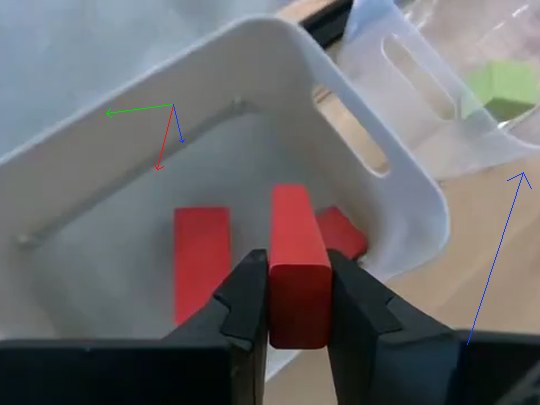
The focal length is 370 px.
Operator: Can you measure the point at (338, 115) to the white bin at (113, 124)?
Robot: 14.7 centimetres
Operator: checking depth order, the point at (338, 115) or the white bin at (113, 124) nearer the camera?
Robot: The white bin at (113, 124)
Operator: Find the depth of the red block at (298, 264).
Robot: 8.4 centimetres
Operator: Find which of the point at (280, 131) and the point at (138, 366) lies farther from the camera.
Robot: The point at (280, 131)
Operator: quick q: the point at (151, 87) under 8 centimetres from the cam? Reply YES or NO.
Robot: NO
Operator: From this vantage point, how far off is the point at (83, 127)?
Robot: 15.2 centimetres
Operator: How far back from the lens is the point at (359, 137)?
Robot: 24.7 centimetres
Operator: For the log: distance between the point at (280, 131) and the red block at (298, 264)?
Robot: 16.1 centimetres
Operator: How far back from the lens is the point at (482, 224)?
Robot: 24.3 centimetres
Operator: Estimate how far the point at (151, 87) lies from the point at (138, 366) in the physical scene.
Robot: 14.8 centimetres
